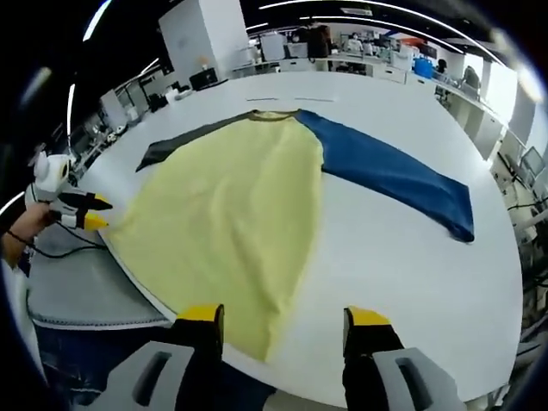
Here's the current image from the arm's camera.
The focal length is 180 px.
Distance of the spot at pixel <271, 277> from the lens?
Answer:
6.2 inches.
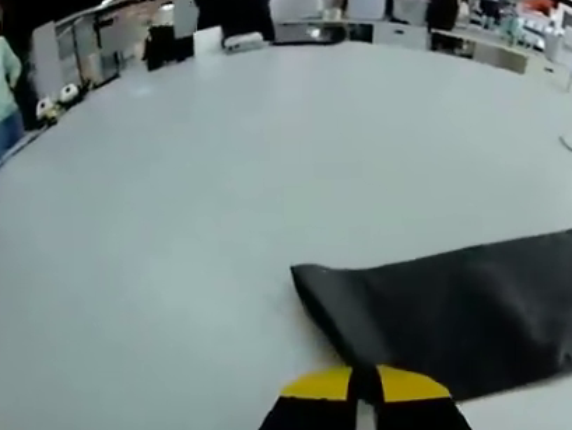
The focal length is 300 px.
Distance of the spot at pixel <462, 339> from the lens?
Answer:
5.1 inches.
